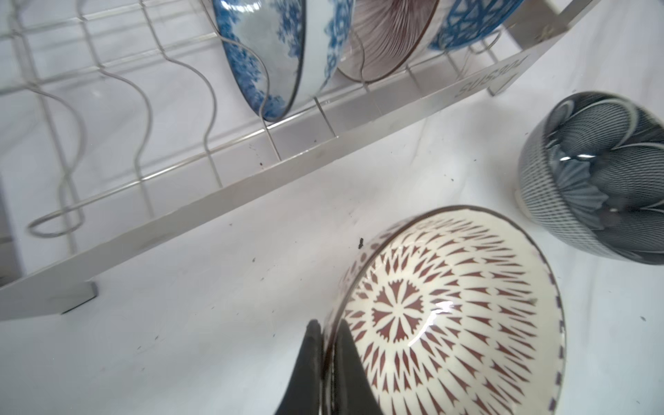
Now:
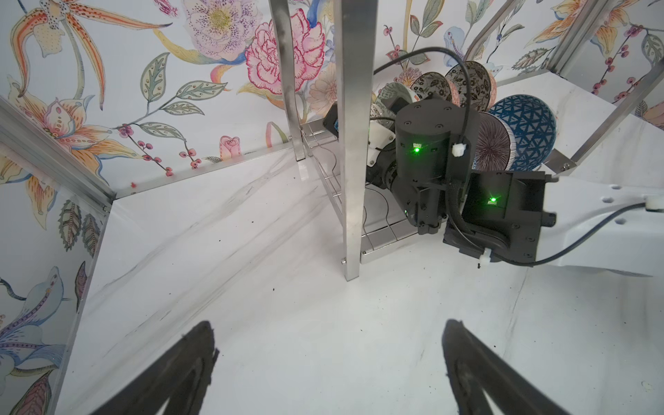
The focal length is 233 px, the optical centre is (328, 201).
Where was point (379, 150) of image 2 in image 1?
out of view
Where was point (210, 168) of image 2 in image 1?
out of view
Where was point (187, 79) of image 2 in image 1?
out of view
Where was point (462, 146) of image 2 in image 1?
moved
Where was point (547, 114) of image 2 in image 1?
out of view
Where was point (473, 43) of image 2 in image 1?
out of view
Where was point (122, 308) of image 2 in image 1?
out of view
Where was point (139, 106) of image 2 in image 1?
out of view
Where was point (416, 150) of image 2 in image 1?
moved
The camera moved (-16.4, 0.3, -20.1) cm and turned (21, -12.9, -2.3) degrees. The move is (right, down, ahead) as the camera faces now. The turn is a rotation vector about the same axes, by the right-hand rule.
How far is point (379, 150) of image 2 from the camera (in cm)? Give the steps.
Same point in image 1: out of view, so can't triangulate
Estimated depth ≈ 32.2 cm
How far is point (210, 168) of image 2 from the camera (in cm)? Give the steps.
Same point in image 1: out of view, so can't triangulate
Estimated depth ≈ 53.2 cm
